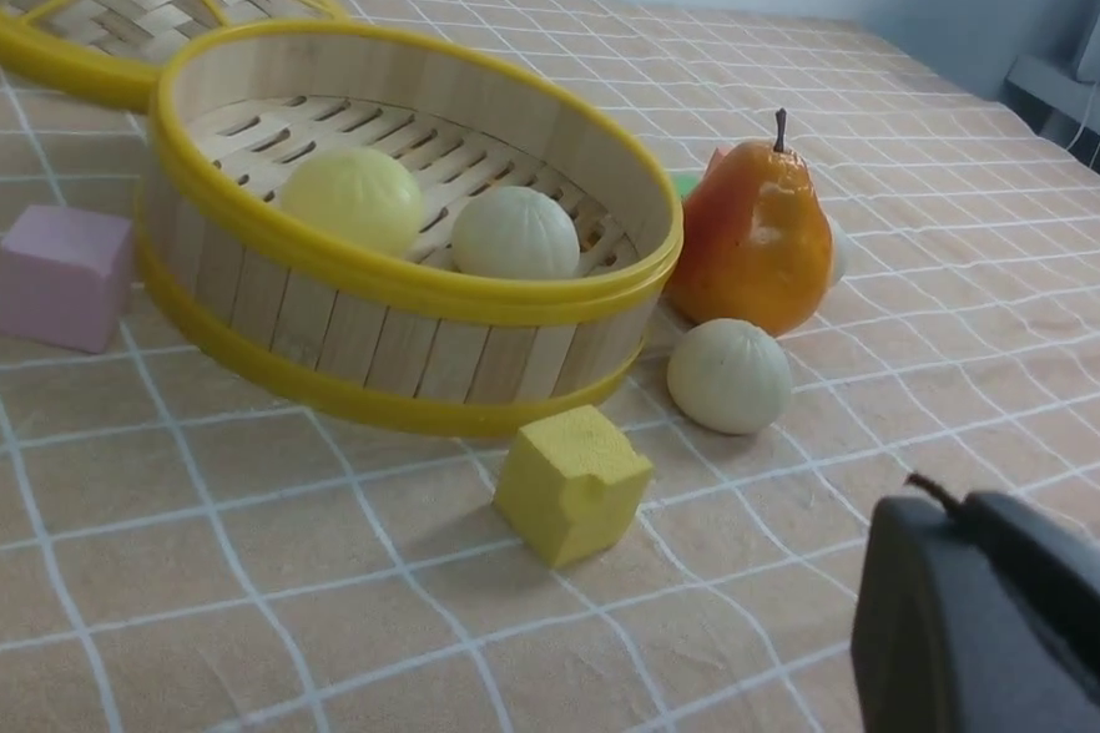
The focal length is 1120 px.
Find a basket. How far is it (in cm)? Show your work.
Location: (418, 348)
Endpoints: (150, 156), (654, 307)
Span in the image = sqrt((654 - 150)**2 + (307 - 156)**2) = 526 px
True span ~ 19.5 cm
Depth = focal length * true span / span in the image = 1120 * 19.5 / 526 = 41.5 cm
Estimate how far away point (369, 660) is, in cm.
31.3
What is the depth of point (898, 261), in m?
0.67
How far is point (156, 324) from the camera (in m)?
0.41
